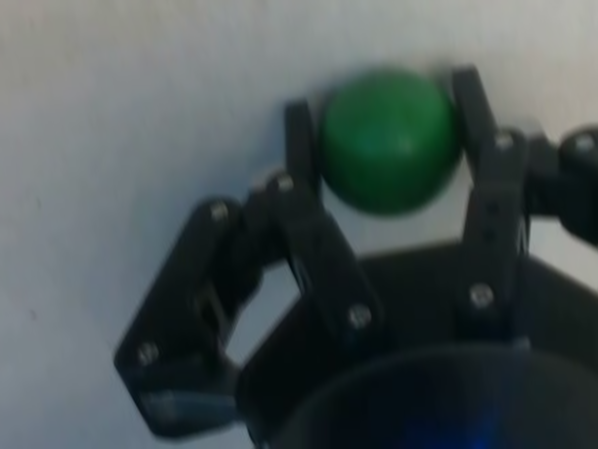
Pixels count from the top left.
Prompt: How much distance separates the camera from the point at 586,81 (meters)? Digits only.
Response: 0.266

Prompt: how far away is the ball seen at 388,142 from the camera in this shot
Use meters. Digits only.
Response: 0.233

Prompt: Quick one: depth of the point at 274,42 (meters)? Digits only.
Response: 0.247

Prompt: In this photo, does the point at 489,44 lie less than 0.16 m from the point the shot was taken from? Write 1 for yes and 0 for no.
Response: 0

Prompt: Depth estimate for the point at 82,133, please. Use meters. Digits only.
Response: 0.262

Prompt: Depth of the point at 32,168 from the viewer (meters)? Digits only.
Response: 0.269

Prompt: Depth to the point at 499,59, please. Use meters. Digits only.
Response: 0.258

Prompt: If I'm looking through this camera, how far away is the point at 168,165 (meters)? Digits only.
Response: 0.272

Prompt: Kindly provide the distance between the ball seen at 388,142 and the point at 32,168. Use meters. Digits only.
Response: 0.118

